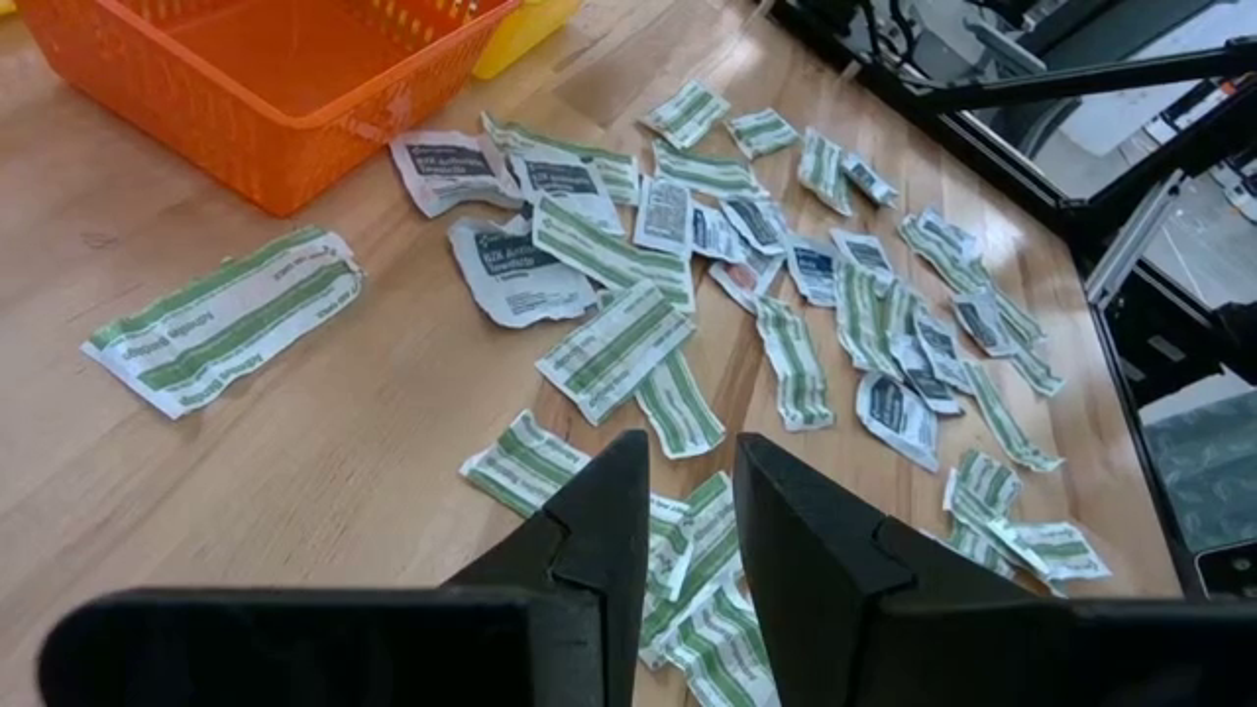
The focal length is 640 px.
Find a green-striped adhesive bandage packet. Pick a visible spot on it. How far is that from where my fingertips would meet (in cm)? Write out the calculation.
Where the fingertips would meet: at (691, 470), depth: about 11.0 cm
Green-striped adhesive bandage packet: at (177, 350), depth: about 19.2 cm
Ahead = object depth - fingertip depth = 19.2 - 11.0 = 8.2 cm
Right of the fingertips: about -14.9 cm
Down from the fingertips: about -2.2 cm
Distance = sqrt(ahead^2 + right^2 + down^2) = sqrt(8.2^2 + (-14.9)^2 + (-2.2)^2) = 17.1 cm
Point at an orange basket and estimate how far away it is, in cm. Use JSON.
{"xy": [150, 52], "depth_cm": 18.5}
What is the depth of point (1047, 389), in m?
0.467
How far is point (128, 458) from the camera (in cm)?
17.0
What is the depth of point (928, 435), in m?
0.353
